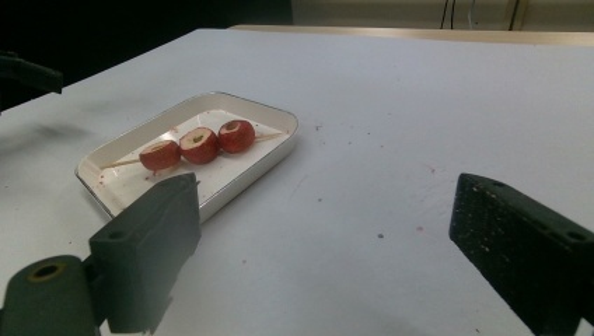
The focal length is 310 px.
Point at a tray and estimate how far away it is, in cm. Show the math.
Position in the image: (116, 185)
Endpoints: (106, 209), (284, 111)
Size in the image = √((284 − 106)² + (209 − 111)²) = 203 px
True size ≈ 16.0 cm
Distance = focal length × true size ÷ size in the image = 310 × 16.0 ÷ 203 = 24.4 cm
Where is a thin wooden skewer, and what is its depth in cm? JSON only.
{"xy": [266, 136], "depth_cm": 26.5}
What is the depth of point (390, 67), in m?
0.33
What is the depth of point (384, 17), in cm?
139.9
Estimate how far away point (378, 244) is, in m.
0.17
